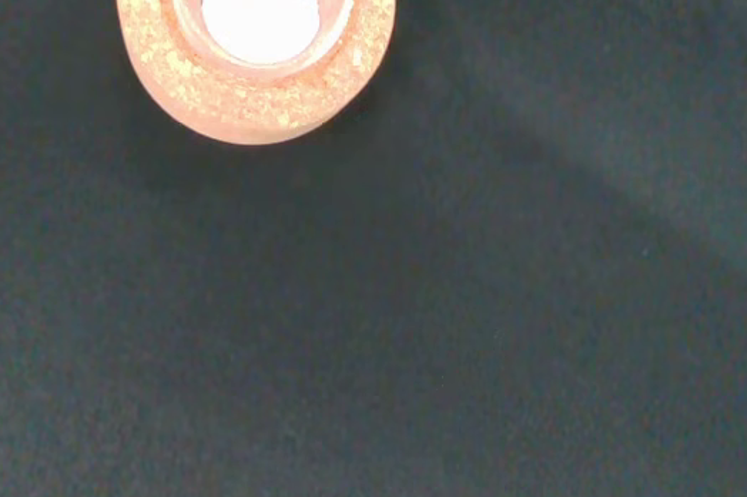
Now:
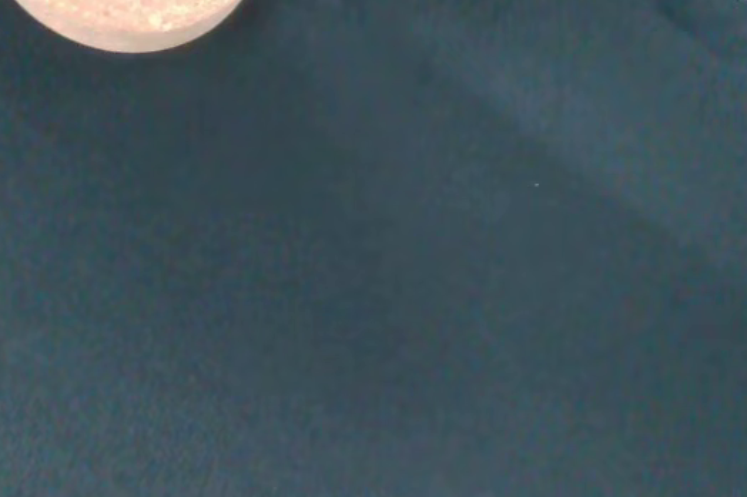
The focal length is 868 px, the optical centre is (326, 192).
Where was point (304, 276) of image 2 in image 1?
[422, 347]
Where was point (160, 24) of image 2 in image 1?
[288, 123]
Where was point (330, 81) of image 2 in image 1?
[439, 162]
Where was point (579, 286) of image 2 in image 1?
[691, 350]
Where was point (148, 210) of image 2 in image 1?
[277, 288]
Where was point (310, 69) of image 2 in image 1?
[420, 151]
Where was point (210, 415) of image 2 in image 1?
[339, 480]
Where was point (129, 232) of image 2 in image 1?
[260, 309]
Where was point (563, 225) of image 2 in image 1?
[672, 291]
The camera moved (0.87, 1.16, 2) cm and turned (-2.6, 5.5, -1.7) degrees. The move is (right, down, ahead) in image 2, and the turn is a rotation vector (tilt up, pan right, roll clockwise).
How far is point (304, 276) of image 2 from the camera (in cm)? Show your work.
Same point in image 1: (422, 347)
Lens distortion: small
Without the rotation = (422, 347) rotated by (2.6, -5.5, 1.7) degrees = (334, 307)
Parallax in y = 307 − 276 = 31 px
Pixels from centre = 307 − 192 = 115 px
Depth = (focal length × move down − pixels from centre × move ahead) / parallax = (868 × 1.16 − 115 × 2) / 31 = (1006.88 − 230) / 31 = 776.88 / 31 = 25.1 cm
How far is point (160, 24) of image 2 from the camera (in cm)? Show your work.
Same point in image 1: (288, 123)
Lens distortion: small
Without the rotation = (288, 123) rotated by (2.6, -5.5, 1.7) degrees = (206, 80)
Parallax in y = 80 − 24 = 56 px
Pixels from centre = 80 − 192 = -112 px
Depth = (focal length × move down − pixels from centre × move ahead) / parallax = (868 × 1.16 − (-112) × 2) / 56 = (1006.88 − (-224)) / 56 = 1230.88 / 56 = 22.0 cm
